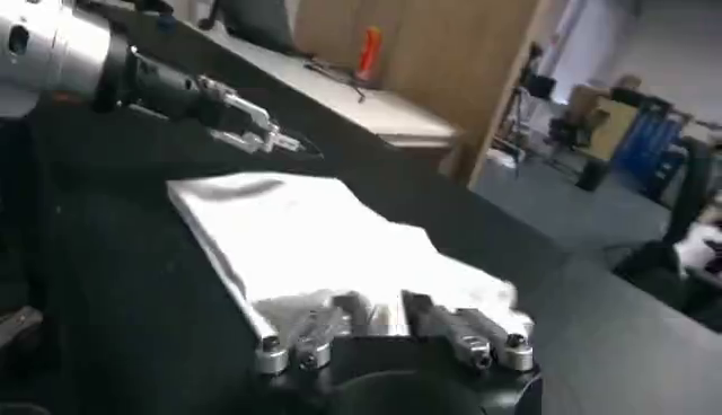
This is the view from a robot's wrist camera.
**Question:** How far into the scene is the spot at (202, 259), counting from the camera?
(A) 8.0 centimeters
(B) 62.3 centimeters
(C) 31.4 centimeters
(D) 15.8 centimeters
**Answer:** C

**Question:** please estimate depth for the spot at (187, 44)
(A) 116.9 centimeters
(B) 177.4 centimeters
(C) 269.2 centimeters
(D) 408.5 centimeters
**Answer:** A

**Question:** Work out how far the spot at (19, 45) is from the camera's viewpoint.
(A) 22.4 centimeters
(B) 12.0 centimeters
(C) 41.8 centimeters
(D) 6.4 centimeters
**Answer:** A

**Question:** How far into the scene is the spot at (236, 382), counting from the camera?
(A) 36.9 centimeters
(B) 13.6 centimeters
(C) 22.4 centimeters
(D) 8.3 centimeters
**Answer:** C

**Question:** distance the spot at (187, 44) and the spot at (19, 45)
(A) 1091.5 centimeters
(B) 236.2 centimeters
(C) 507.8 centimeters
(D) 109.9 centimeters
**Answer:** D

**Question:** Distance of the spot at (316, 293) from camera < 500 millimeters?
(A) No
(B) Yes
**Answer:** B

